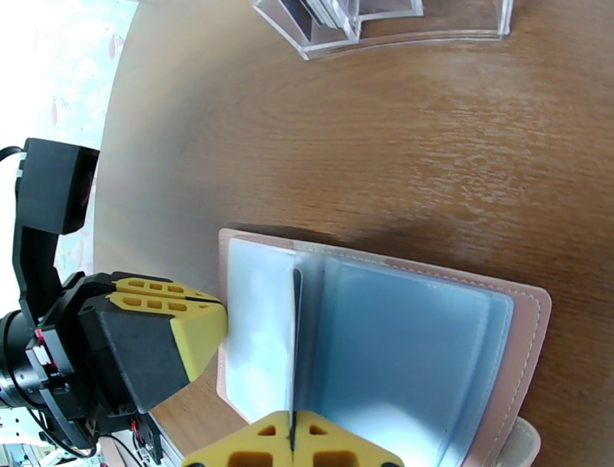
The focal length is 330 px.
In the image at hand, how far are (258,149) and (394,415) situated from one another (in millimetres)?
136

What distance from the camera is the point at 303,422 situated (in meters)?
0.08

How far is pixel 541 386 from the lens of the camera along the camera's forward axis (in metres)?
0.07

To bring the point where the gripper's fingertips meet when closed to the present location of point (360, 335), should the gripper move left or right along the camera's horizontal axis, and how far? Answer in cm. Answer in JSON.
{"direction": "right", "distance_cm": 1.9}

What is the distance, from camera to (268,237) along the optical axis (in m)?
0.15

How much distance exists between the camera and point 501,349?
3.15 inches

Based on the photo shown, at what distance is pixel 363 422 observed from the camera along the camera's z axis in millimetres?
116

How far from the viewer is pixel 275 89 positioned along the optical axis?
146 millimetres

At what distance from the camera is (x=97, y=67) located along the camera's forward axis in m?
0.46

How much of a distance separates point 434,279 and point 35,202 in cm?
15.8

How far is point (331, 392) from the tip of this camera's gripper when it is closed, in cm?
3.9

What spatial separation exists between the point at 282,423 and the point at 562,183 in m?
0.10

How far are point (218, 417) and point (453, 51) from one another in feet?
0.81

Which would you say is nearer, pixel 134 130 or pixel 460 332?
pixel 460 332

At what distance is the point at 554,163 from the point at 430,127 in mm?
44

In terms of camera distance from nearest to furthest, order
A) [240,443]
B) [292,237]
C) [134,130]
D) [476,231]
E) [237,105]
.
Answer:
1. [240,443]
2. [476,231]
3. [292,237]
4. [237,105]
5. [134,130]

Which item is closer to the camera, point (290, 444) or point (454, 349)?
point (290, 444)

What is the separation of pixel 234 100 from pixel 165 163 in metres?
0.10

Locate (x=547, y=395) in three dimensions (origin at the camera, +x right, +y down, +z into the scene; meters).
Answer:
(0.077, 0.045, 0.069)

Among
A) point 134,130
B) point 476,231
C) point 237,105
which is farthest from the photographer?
point 134,130

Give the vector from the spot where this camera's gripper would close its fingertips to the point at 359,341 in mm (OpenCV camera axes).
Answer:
(19, -16, 27)

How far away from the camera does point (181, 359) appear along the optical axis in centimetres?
13.6

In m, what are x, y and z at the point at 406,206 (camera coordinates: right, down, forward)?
(0.035, -0.016, 0.105)

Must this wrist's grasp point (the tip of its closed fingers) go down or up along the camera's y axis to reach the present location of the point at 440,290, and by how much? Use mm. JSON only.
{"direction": "up", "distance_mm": 37}

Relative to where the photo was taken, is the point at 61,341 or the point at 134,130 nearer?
the point at 61,341

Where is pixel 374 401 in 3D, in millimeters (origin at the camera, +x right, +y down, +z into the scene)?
(27, 56, 112)

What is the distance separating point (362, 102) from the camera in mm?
113
